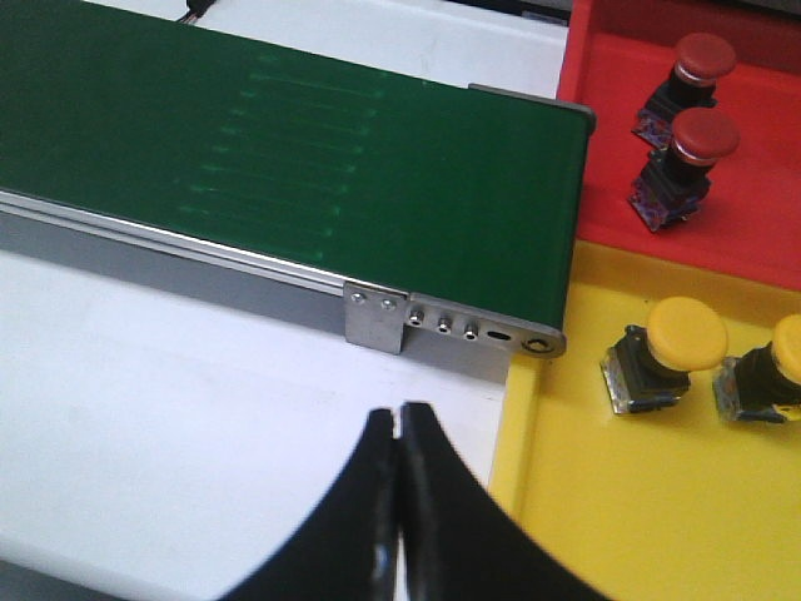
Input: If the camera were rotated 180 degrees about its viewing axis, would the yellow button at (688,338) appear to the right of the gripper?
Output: no
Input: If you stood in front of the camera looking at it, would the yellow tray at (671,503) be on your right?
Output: no
